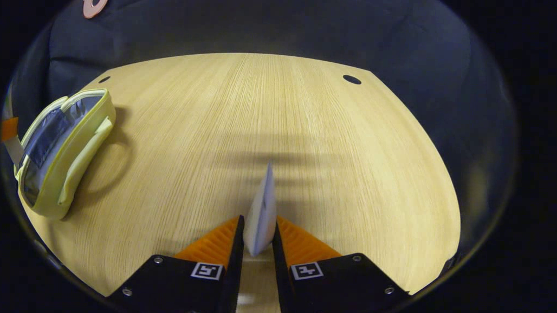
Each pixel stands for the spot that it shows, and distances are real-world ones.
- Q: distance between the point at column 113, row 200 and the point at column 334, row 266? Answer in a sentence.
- The Euclidean distance from the point at column 113, row 200 to the point at column 334, row 266 measures 25.1 centimeters.
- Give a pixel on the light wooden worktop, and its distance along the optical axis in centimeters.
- column 318, row 131, 27.0 centimeters
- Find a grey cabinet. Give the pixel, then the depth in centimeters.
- I don't see any grey cabinet in this image.
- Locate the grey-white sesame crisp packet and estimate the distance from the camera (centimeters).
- I can't spot any grey-white sesame crisp packet.
